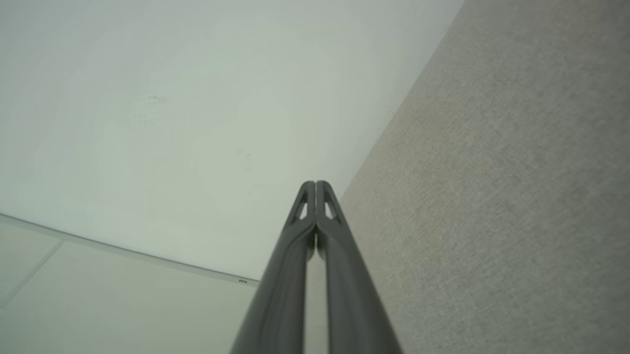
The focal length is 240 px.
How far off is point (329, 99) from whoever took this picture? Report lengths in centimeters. ~58 cm
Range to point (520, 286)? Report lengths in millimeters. ~142 mm
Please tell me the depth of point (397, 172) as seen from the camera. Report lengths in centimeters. ~32 cm
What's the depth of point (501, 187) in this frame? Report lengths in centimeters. ~17 cm
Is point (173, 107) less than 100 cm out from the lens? Yes
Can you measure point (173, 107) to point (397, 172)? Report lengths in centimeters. ~60 cm
